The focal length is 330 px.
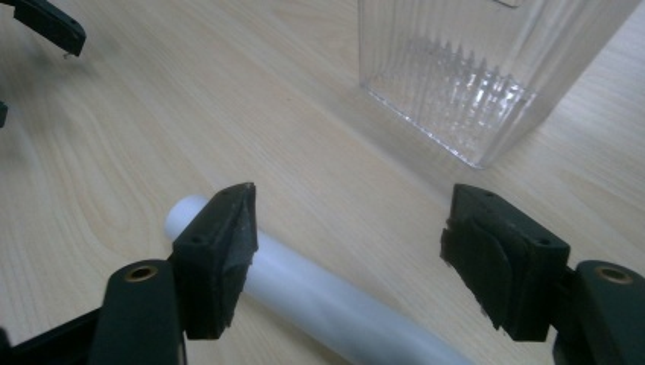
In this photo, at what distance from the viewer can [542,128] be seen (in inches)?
7.63

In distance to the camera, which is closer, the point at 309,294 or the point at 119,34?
the point at 309,294

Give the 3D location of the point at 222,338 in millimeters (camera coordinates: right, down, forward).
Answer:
(-42, 66, 140)

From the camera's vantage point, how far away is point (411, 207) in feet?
0.556

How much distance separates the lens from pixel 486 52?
130mm

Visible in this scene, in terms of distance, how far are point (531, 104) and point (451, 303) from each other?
3.61 inches

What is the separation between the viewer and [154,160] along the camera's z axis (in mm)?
195

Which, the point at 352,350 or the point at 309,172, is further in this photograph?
the point at 309,172

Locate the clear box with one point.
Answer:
[470,75]

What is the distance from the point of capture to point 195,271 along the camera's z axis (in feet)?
0.214

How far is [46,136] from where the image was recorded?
210 millimetres

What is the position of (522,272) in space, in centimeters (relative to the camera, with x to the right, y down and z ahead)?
(4.3, 1.9, 7.0)

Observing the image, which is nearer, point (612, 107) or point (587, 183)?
point (587, 183)

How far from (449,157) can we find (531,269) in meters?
0.125

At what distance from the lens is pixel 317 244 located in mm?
161

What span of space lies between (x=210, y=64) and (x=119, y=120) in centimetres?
7.4

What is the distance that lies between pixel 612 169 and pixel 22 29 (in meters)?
0.440

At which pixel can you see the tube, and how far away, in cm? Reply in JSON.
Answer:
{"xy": [320, 297], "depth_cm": 12.7}

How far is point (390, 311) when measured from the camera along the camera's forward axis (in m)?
0.127
